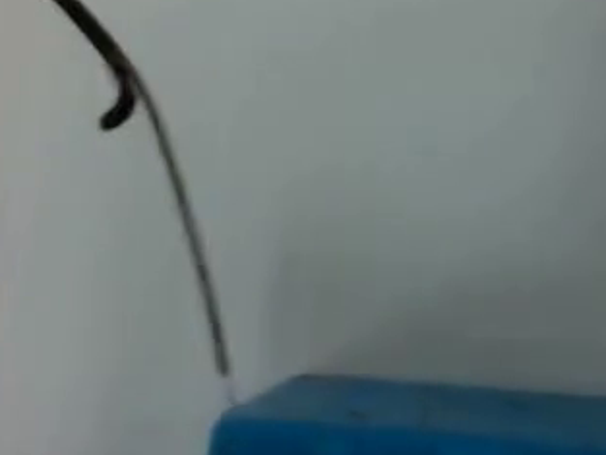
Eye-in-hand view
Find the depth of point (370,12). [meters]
0.154 m.
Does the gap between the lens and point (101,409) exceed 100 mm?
Yes.
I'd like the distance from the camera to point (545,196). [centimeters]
15.0 cm.
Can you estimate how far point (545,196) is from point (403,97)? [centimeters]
2.2 cm.
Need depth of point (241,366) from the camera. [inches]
6.1 in.
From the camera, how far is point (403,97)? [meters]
0.153 m.
